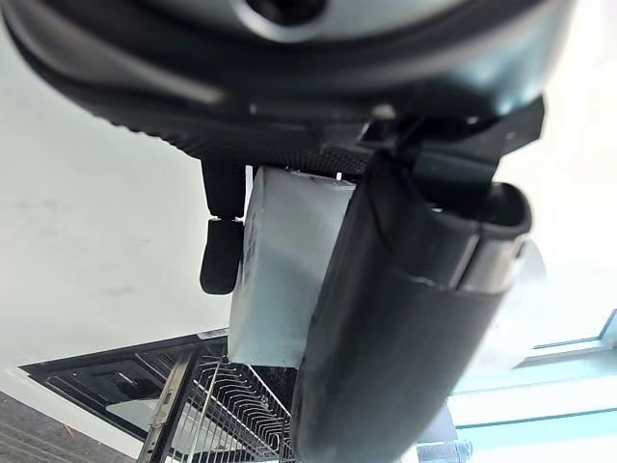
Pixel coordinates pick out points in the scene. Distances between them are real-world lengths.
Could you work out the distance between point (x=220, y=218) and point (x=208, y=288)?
1.3 inches
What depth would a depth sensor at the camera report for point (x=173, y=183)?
10.4 inches
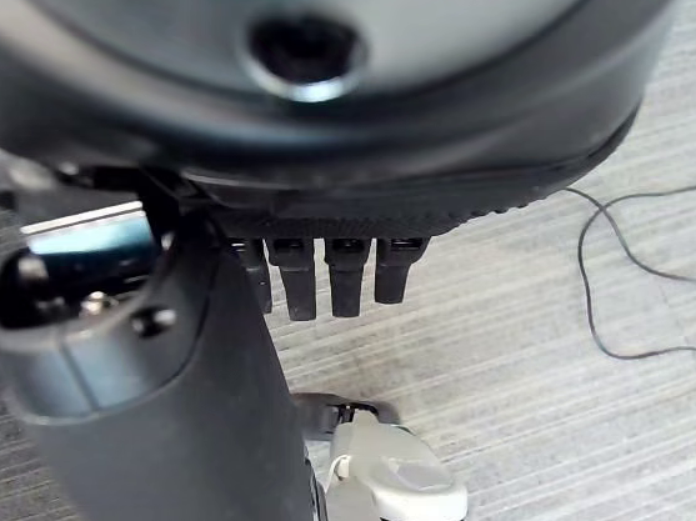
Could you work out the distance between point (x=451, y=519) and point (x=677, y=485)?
21.6 inches
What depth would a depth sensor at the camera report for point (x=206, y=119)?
1.9 inches
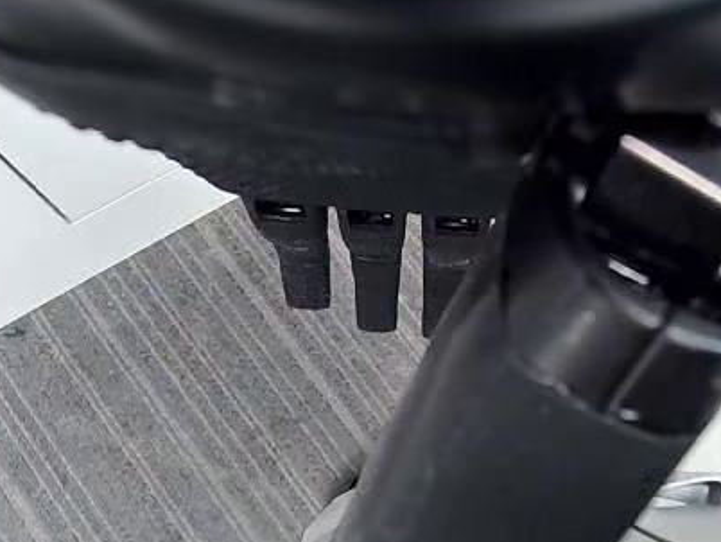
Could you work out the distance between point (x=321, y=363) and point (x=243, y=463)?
5.7 inches
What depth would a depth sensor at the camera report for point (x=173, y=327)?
27.7 inches
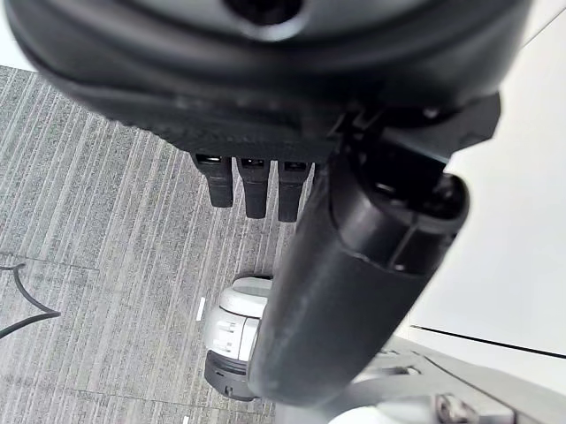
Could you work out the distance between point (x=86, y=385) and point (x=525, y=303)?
29.7 inches
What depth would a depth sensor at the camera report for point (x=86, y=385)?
21.1 inches
